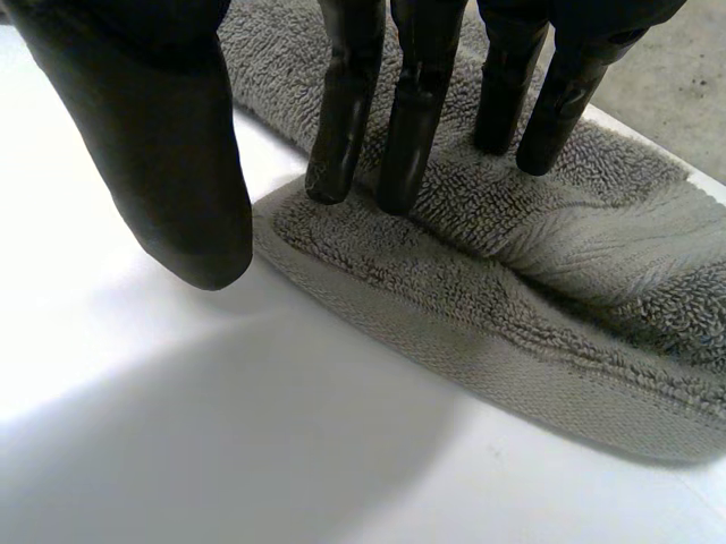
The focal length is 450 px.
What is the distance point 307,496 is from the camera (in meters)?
0.169

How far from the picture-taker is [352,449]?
0.183 m

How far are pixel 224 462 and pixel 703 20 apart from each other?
2.147ft

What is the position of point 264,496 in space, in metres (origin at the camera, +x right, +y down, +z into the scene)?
(-0.035, 0.085, 0.166)

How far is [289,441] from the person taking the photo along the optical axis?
181 millimetres

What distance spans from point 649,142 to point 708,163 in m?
0.069

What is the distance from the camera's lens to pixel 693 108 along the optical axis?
527 mm

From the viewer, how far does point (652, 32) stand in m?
0.533

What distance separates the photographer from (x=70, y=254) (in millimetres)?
203

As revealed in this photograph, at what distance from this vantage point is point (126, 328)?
19.0 cm

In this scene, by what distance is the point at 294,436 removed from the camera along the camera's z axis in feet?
0.599

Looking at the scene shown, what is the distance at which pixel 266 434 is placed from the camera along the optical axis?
0.593 feet

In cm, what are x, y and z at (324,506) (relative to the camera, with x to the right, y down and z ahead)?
(-1.3, 9.0, 16.8)

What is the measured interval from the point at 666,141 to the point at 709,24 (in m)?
0.128

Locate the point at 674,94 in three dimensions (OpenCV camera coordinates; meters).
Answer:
(0.382, -0.211, 0.536)
